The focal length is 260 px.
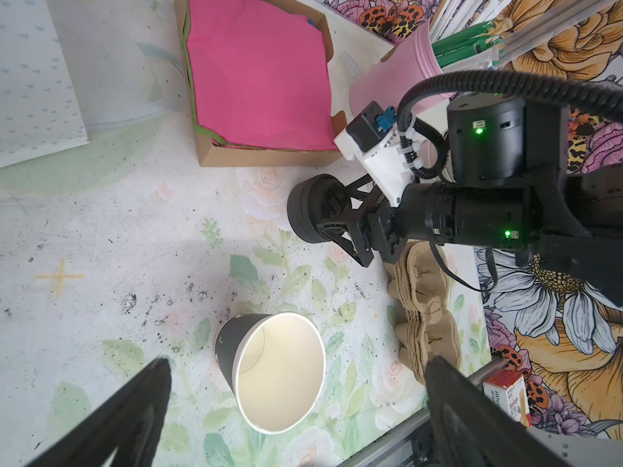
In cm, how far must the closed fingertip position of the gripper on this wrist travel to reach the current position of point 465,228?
20.9

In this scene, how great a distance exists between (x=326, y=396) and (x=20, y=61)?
1.404 ft

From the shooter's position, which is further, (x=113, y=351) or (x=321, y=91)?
(x=321, y=91)

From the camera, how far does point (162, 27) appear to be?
305mm

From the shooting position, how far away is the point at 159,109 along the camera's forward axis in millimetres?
291

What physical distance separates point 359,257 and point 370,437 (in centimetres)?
28.8

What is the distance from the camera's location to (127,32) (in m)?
0.282

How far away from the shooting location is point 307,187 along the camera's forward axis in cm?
35.8

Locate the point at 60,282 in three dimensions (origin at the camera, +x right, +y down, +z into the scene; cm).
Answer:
(-22.4, 4.1, 22.6)

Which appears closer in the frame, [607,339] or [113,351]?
[113,351]

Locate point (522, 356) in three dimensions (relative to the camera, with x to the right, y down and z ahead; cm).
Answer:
(52.6, 28.8, 68.6)

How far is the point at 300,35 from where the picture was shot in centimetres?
37.2

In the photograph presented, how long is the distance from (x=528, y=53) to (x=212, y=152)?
821 mm

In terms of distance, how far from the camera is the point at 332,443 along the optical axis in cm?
37.2

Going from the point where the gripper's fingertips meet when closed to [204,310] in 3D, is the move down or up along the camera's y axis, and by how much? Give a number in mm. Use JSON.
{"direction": "down", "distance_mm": 33}

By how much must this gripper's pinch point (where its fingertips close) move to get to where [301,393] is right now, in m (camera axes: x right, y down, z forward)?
(-0.006, 0.092, 0.153)

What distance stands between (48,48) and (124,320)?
0.212 metres

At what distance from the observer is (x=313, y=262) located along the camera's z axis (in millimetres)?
391

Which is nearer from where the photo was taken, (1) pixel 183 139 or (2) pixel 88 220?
(2) pixel 88 220

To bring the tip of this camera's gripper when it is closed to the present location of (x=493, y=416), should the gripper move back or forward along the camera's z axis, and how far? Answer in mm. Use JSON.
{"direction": "back", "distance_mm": 27}

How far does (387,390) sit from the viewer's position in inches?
17.59

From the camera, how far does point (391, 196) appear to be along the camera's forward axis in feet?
0.891

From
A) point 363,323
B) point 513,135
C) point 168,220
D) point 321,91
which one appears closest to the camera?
point 513,135

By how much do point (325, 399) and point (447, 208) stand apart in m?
0.291

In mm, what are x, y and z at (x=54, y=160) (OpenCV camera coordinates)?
(-240, -64, 233)

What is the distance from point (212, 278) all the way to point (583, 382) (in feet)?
2.647

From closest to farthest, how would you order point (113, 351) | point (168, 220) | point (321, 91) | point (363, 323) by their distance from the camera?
point (113, 351), point (168, 220), point (321, 91), point (363, 323)
